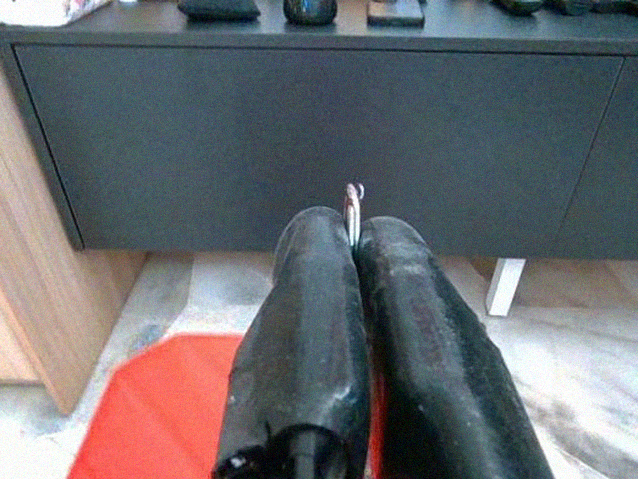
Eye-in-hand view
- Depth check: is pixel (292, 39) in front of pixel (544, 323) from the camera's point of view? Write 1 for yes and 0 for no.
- 1
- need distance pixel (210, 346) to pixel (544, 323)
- About 85.6 cm.
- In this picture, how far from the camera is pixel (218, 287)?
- About 110.3 cm.
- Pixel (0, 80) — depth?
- About 65.1 cm.
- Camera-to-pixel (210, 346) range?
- About 34.8 cm.
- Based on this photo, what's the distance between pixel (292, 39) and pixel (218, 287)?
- About 62.8 cm.
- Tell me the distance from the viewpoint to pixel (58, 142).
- About 71.0 cm.
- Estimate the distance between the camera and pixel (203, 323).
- About 101.1 cm.
